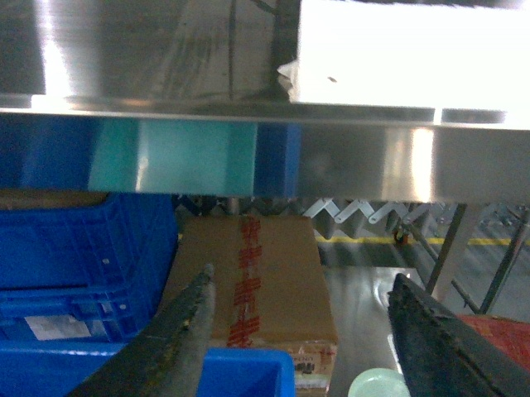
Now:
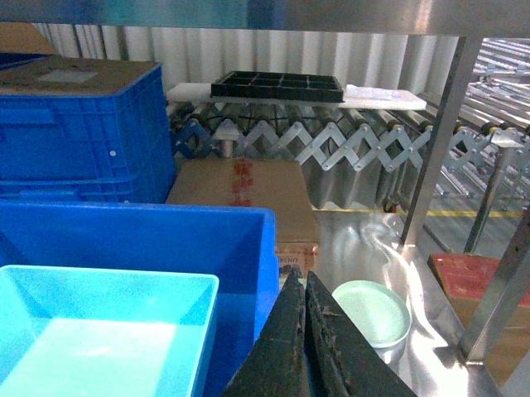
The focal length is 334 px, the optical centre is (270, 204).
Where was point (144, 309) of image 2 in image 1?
out of view
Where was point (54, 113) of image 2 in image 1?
[38, 230]
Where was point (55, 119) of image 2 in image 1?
[40, 235]
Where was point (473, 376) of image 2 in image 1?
out of view
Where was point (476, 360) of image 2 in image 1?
out of view
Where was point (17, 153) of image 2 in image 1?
out of view
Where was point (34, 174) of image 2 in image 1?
[18, 284]
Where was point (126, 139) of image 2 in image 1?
[121, 244]
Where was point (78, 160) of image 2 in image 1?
[67, 270]
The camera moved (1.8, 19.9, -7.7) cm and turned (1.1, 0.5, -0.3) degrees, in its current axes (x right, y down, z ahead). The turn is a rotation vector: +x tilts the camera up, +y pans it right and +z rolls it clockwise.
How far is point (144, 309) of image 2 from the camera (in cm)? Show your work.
In image 1: out of view, so can't triangulate
Depth by eye ≈ 50.5 cm
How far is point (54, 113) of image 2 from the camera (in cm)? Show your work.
In image 1: (38, 230)
Lens distortion: small
Without the rotation = (38, 230) rotated by (-1.1, -0.5, 0.3) degrees = (33, 235)
Parallax in y = 235 - 113 = 122 px
Pixels from centre = 235 - 204 = 31 px
Depth = (focal length × move down - pixels from centre × move ahead) / parallax = (334 × 19.9 - 31 × (-7.7)) / 122 = (6646.6 - (-238.7)) / 122 = 6885.3 / 122 = 56.4 cm
